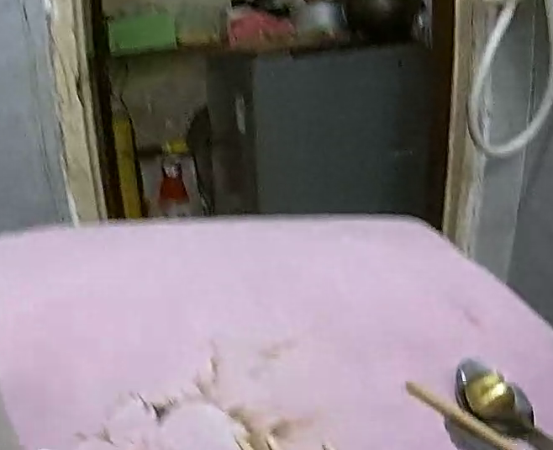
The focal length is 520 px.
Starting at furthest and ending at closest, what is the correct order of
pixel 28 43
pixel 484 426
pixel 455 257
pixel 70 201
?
pixel 70 201 > pixel 28 43 > pixel 455 257 > pixel 484 426

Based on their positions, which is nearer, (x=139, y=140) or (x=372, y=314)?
(x=372, y=314)

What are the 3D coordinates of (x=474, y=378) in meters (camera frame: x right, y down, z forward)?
(0.108, 0.080, 0.256)

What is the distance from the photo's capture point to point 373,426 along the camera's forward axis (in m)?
0.245

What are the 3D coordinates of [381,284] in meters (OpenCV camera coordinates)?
(0.078, 0.044, 0.379)

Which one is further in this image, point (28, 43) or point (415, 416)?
point (28, 43)

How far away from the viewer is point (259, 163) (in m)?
1.244

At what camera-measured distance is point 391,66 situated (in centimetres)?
126.2

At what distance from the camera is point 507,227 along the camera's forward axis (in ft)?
3.354

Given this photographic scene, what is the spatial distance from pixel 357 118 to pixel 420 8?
1.183ft

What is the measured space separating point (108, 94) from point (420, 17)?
1.037 meters

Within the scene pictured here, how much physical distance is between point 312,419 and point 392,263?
190 mm

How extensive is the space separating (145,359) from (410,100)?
1177mm

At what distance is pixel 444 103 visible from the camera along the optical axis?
0.998 m

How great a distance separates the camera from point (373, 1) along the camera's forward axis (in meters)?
1.267

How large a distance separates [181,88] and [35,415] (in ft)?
6.352

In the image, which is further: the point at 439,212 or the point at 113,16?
the point at 113,16

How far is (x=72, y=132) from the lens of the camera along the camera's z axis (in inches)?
30.77

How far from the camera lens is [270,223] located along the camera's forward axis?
493 millimetres

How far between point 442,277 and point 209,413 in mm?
220

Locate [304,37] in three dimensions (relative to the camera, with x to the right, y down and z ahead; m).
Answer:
(0.073, -0.504, 1.315)

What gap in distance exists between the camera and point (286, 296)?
1.203ft

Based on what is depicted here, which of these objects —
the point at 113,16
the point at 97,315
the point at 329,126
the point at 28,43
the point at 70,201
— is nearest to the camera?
the point at 97,315
